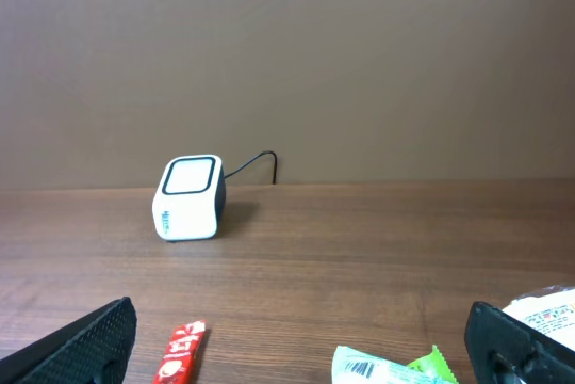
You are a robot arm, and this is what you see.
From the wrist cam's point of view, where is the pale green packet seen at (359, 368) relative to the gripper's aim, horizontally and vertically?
Translate 1.5 inches right and 5.3 inches down.
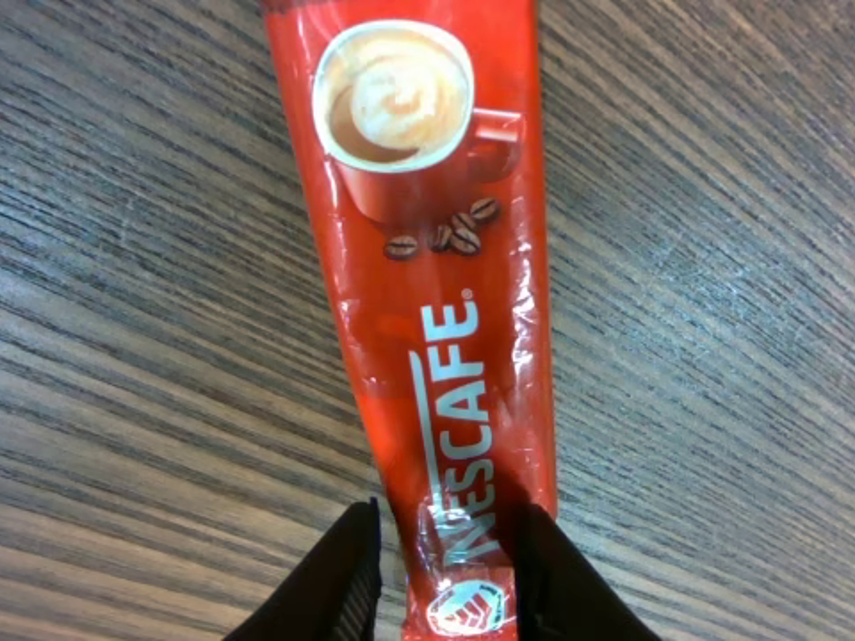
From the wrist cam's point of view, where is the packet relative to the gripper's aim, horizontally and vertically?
Translate 0.2 inches left and 2.7 inches up.
